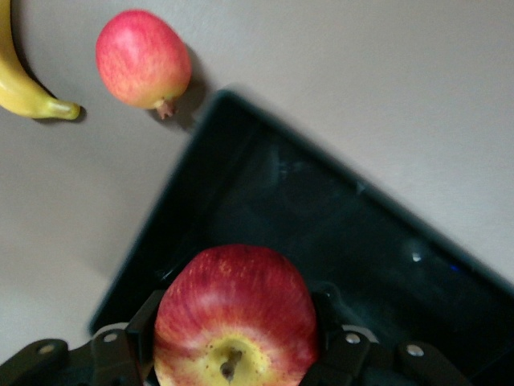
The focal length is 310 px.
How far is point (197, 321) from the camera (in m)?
0.116
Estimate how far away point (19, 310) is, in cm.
37.8
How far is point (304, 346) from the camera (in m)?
0.118
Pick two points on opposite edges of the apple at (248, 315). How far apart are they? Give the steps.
Real size ≈ 6.6 cm
Edge pixels: (157, 315), (316, 315)
Apparent size = 316 − 157 = 159 px
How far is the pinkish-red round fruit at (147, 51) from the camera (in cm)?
25.1
